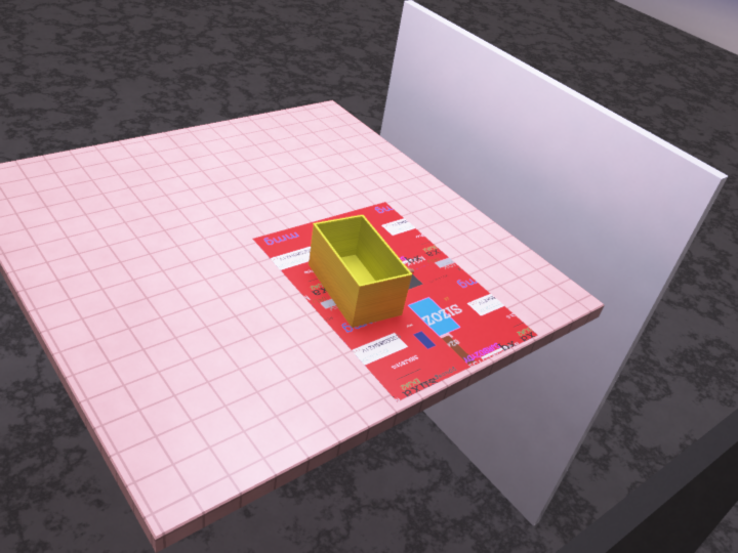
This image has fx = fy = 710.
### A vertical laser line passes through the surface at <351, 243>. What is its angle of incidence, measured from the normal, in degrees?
90

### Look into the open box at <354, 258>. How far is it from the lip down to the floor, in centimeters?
7.5

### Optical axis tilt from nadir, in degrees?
52

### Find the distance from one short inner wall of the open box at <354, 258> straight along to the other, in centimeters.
14.4

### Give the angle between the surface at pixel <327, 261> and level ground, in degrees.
90

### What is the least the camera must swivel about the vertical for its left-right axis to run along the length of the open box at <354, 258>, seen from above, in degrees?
62

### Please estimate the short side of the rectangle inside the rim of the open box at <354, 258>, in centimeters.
7.8

